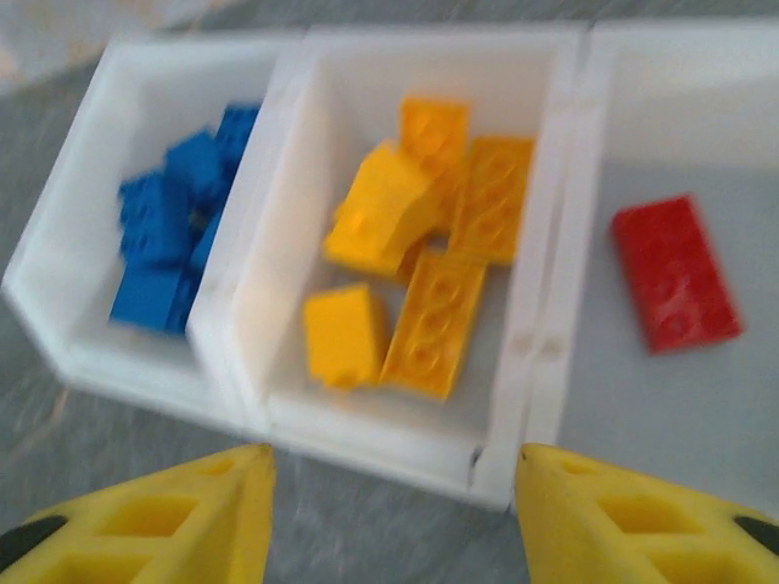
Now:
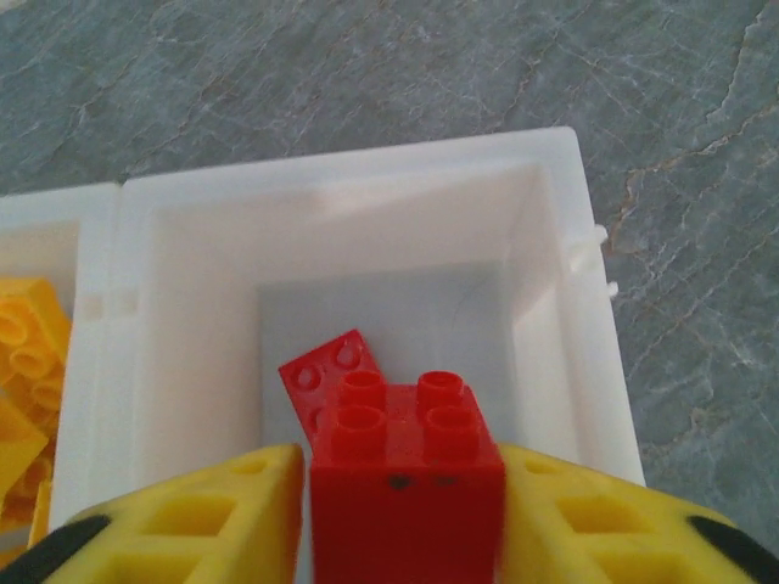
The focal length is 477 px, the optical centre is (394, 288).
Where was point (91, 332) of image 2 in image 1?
[559, 122]
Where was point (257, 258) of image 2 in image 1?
[625, 123]
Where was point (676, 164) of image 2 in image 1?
out of view
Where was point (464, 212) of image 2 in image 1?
out of view
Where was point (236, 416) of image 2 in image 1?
hidden
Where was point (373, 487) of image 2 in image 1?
moved
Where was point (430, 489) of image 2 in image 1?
moved
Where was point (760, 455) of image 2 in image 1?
out of view
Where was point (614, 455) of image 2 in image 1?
out of view
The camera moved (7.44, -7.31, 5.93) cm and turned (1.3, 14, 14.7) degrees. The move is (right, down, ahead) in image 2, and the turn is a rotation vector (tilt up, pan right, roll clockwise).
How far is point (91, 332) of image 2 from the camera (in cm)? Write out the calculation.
Same point in image 1: (559, 122)
Lens distortion: small
Corrected for the turn = (559, 122) rotated by (-1.3, -14, -14.7) degrees = (394, 120)
Parallax in x = 394 - 91 = 303 px
Pixels from centre = 394 - 394 = 0 px
Depth = (focal length * move right - pixels from centre * move ahead) / parallax = (477 * 7.44 - 0 * 5.93) / 303 = (3548.88 - 0) / 303 = 3548.88 / 303 = 11.7 cm
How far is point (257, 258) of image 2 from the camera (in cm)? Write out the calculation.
Same point in image 1: (625, 123)
Lens distortion: small
Corrected for the turn = (625, 123) rotated by (-1.3, -14, -14.7) degrees = (451, 111)
Parallax in x = 451 - 257 = 194 px
Pixels from centre = 451 - 394 = 57 px
Depth = (focal length * move right - pixels from centre * move ahead) / parallax = (477 * 7.44 - 57 * 5.93) / 194 = (3548.88 - 338.01) / 194 = 3210.87 / 194 = 16.6 cm
